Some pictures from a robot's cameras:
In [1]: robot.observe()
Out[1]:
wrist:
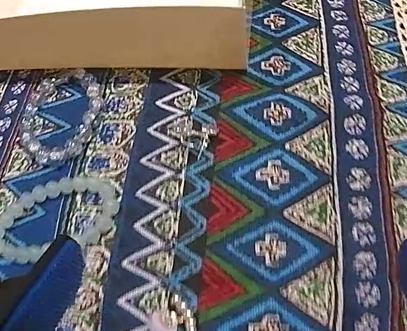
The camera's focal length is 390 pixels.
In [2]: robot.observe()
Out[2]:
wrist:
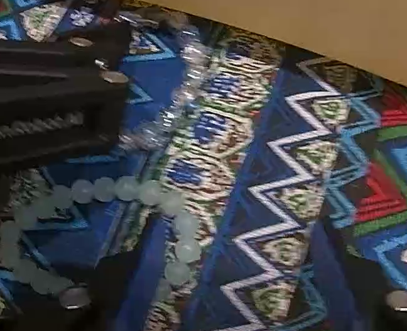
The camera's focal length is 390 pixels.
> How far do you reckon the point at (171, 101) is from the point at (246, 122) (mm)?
30 millimetres
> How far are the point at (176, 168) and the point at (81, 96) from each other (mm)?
55 millimetres
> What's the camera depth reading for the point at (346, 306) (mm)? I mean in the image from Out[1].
151 millimetres
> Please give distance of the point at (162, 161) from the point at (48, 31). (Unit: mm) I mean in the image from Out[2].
88 millimetres
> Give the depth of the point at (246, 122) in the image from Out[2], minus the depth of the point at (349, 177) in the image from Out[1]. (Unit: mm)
-39 millimetres
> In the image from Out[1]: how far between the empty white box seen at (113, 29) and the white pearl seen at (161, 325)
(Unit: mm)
150 millimetres
